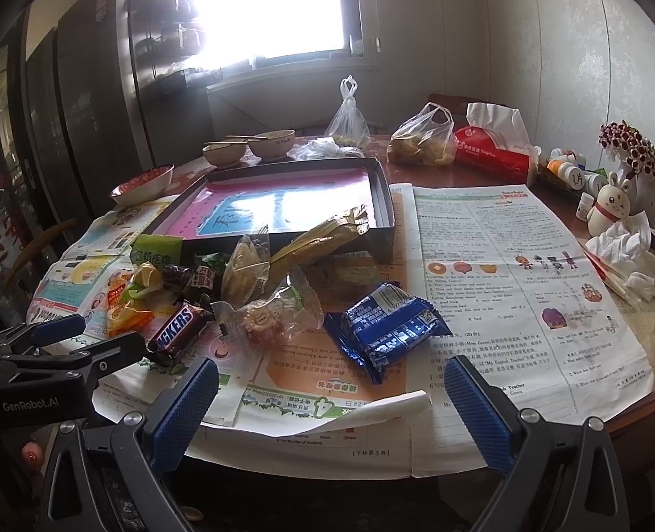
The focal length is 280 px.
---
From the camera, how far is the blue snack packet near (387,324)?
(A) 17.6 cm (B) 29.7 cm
(A) 17.6 cm

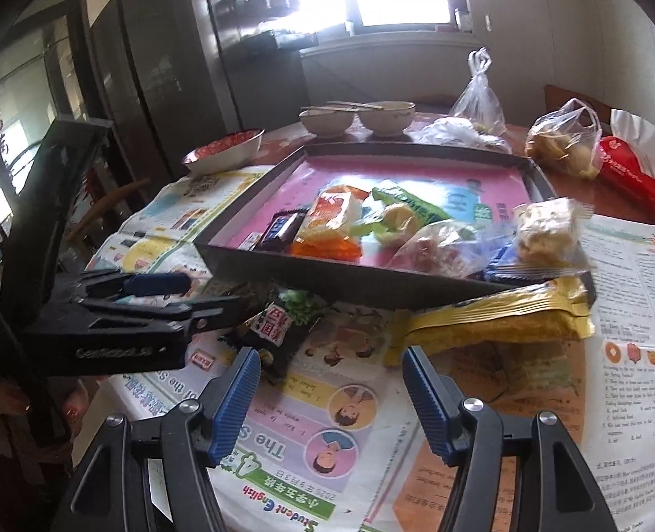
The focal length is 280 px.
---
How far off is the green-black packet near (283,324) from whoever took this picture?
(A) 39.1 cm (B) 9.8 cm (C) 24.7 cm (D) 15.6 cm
(D) 15.6 cm

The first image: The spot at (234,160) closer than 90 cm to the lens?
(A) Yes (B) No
(A) Yes

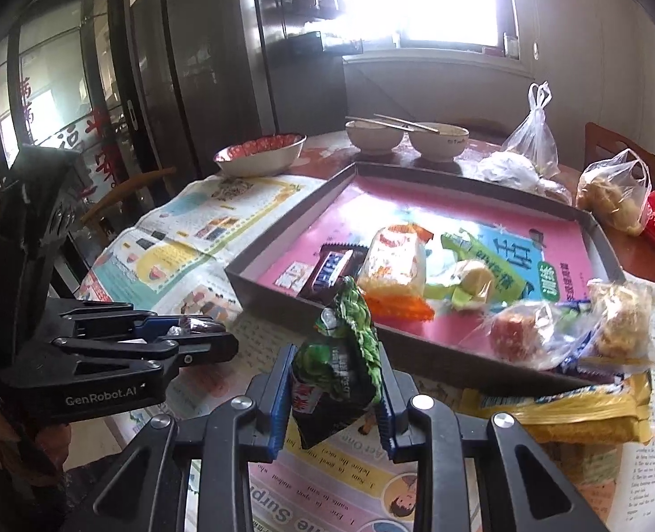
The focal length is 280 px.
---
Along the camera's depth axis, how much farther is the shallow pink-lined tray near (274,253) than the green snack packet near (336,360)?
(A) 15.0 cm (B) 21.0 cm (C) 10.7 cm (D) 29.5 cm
(A) 15.0 cm

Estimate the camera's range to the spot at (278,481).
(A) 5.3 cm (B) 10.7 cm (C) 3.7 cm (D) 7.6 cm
(B) 10.7 cm

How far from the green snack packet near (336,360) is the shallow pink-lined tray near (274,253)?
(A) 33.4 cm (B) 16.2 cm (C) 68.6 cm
(B) 16.2 cm

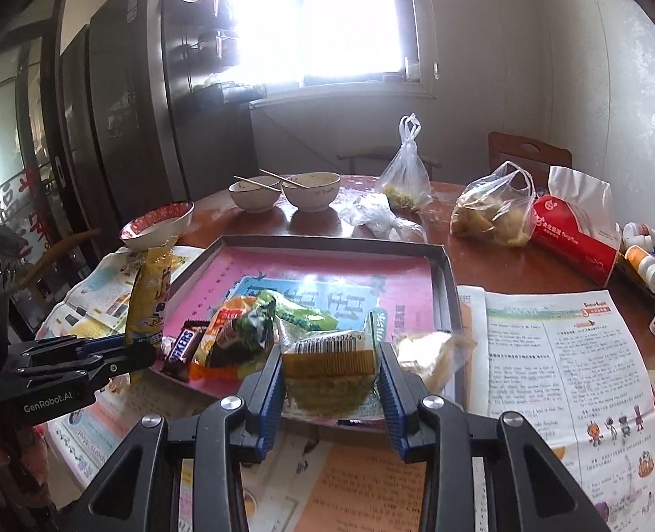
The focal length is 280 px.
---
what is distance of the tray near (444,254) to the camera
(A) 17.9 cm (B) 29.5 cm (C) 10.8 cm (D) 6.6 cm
(B) 29.5 cm

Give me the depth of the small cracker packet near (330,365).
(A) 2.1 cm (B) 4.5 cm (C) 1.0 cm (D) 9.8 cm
(D) 9.8 cm

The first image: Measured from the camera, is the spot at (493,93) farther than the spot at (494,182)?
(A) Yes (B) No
(A) Yes

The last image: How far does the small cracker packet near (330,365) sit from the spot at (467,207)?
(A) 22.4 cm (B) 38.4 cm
(B) 38.4 cm

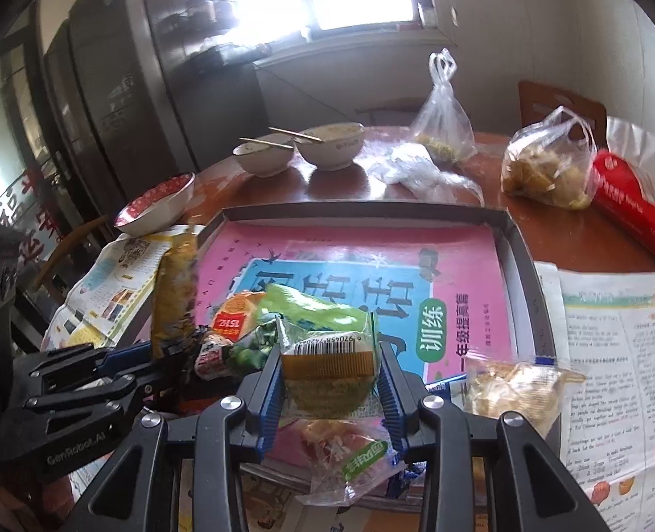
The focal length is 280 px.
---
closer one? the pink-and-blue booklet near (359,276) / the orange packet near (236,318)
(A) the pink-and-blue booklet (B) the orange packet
(B) the orange packet

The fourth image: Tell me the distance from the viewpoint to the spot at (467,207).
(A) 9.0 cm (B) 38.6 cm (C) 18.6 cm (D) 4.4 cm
(B) 38.6 cm

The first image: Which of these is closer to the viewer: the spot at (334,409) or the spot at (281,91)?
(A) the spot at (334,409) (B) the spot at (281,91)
(A) the spot at (334,409)

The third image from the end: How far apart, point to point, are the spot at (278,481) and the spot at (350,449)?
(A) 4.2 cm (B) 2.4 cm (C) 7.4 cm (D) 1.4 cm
(A) 4.2 cm

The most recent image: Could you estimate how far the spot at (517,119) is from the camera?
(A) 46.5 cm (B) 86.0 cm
(B) 86.0 cm

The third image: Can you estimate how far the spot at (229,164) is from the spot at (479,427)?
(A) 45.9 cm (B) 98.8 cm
(A) 45.9 cm

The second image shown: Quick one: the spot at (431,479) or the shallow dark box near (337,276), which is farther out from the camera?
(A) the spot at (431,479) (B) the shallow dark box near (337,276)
(B) the shallow dark box near (337,276)

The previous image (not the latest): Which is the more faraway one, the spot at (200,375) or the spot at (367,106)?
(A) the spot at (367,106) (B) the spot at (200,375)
(A) the spot at (367,106)

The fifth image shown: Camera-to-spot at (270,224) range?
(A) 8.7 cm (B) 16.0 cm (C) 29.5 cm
(C) 29.5 cm

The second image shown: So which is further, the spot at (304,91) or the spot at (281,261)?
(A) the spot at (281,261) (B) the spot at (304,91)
(B) the spot at (304,91)

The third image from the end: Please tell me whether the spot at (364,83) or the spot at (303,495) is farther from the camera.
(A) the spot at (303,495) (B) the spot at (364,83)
(B) the spot at (364,83)

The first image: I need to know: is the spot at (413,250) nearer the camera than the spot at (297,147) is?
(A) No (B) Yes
(B) Yes

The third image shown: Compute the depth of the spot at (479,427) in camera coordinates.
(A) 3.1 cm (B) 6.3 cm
(B) 6.3 cm

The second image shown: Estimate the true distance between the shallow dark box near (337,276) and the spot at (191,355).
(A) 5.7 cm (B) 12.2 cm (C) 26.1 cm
(B) 12.2 cm

